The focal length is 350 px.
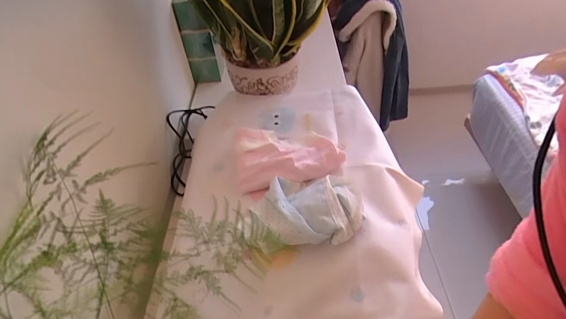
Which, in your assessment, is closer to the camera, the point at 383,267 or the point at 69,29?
the point at 383,267

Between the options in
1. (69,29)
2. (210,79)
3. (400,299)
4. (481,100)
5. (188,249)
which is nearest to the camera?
(188,249)

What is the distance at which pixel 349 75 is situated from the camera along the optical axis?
1.48 m

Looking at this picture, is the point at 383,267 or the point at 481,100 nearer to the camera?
the point at 383,267

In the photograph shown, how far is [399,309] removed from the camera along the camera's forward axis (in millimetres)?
389

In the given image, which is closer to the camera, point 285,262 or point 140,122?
point 285,262

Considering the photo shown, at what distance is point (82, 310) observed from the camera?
251 mm

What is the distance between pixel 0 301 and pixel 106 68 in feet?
1.58

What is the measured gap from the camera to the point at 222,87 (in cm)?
91.5

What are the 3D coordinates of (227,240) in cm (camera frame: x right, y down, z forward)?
(-5.4, 7.8, 34.0)

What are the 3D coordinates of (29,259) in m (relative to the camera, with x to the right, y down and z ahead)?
(-0.199, 0.078, 0.275)

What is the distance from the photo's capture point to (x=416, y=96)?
6.734 feet

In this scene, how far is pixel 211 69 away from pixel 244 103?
276mm

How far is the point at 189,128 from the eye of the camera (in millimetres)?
785

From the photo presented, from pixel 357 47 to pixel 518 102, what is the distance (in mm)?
618

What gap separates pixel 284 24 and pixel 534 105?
1.08 meters

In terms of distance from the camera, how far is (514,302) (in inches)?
12.50

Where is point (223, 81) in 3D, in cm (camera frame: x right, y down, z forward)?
(-15.3, -20.2, 90.5)

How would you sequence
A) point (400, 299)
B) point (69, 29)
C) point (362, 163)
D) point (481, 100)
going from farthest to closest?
point (481, 100) > point (69, 29) > point (362, 163) > point (400, 299)

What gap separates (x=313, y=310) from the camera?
39.2 centimetres

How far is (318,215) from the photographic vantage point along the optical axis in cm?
42.5

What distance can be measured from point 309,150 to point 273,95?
0.21 m

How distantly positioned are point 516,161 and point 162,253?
1295 millimetres
